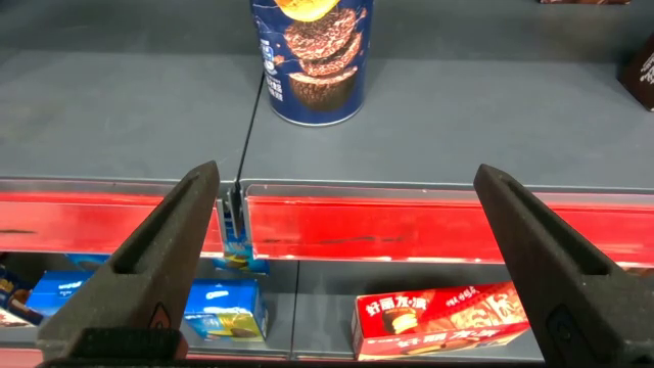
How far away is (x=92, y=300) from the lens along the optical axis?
0.223 ft

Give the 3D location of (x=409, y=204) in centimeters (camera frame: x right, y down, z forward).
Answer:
(4.6, 1.2, 18.5)

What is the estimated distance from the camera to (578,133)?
21.6 cm

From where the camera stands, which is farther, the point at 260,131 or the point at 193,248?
the point at 260,131

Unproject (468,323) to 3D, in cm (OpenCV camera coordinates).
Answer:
(19.1, 18.6, 44.3)

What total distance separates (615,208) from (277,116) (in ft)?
0.69

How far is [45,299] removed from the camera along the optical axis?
452 millimetres

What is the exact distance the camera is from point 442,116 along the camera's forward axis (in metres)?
0.23

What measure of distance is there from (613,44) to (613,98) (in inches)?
3.23

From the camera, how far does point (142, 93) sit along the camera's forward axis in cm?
24.8

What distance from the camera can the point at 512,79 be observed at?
25.2 cm

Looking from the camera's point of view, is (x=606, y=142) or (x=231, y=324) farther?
(x=231, y=324)

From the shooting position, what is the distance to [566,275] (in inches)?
3.06

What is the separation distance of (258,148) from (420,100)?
0.12 meters

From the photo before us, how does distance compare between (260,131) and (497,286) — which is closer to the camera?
(260,131)

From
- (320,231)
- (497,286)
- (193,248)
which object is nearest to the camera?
(193,248)

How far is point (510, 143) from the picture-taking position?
8.30 inches

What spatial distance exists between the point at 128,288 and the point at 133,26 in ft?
1.07

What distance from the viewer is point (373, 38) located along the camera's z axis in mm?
292

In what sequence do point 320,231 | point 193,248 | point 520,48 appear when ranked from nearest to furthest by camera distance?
point 193,248 < point 320,231 < point 520,48

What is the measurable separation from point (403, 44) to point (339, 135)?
12.4 cm

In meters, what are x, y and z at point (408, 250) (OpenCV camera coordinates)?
(0.050, 0.040, 0.200)

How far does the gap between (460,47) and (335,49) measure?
14.9 cm
